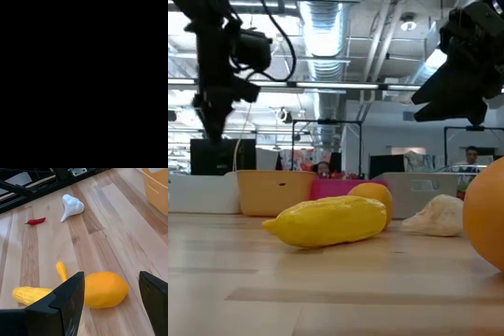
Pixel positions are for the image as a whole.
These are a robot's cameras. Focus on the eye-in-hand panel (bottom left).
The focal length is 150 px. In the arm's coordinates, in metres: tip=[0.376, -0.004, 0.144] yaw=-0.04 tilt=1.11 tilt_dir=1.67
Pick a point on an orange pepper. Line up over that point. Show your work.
Orange pepper: pixel (102, 290)
Where the gripper would land: (132, 332)
Gap right in the image ≈ -0.030 m
Gap up in the image ≈ 0.044 m
Image right, in the arm's axes = (cos(yaw), sin(yaw)) = (cos(-0.04), sin(-0.04)) = (0.999, -0.040)
Image up, in the arm's axes = (-sin(yaw), cos(yaw)) = (0.040, 0.999)
Move = gap right · image right + gap up · image up = -0.030 · (0.999, -0.040) + 0.044 · (0.040, 0.999) = (-0.028, 0.045) m
Target = tip + move = (0.376, -0.004) + (-0.028, 0.045) = (0.348, 0.041) m
Distance to move = √((-0.028)² + 0.045²) = 0.053 m
Lined up already (within 0.02 m)? 0.053 ≥ 0.02, so no
